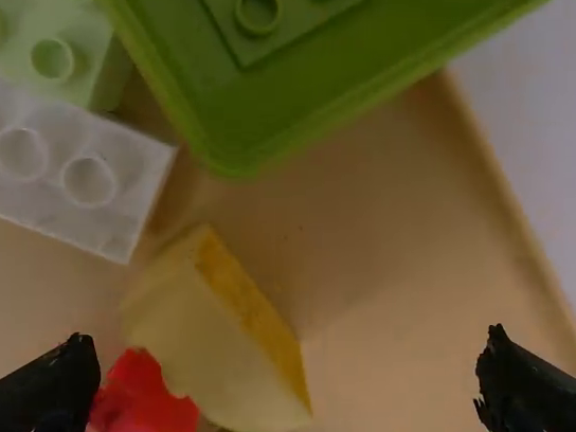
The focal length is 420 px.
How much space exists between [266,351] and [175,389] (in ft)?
0.073

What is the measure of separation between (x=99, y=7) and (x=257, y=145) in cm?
4.8

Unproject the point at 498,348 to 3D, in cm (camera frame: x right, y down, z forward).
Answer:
(4.5, 2.8, 8.8)

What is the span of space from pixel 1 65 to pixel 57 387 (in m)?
0.066

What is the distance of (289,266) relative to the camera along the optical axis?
12.1 centimetres

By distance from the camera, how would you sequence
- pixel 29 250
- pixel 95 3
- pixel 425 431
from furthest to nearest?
1. pixel 425 431
2. pixel 29 250
3. pixel 95 3

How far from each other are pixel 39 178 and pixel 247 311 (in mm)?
60

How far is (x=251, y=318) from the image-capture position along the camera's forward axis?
0.101 meters

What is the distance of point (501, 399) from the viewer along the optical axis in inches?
3.40

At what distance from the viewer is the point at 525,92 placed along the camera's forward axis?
4.39 inches

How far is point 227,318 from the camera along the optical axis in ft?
0.294

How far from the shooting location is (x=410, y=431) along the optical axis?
0.451 feet

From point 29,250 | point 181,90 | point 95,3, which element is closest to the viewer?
point 181,90

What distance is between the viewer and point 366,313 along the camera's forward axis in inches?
4.96

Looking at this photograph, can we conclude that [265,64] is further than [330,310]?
No

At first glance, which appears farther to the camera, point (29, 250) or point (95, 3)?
point (29, 250)

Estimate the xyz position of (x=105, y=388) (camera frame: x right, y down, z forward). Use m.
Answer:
(-0.046, 0.044, 0.104)

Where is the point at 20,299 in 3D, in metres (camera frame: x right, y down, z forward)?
(-0.078, 0.024, 0.119)

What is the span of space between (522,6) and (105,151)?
88 millimetres

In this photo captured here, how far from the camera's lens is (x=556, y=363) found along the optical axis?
13.5cm

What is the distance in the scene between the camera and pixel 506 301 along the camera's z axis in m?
0.128

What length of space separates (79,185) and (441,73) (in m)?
0.097

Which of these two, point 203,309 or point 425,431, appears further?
point 425,431
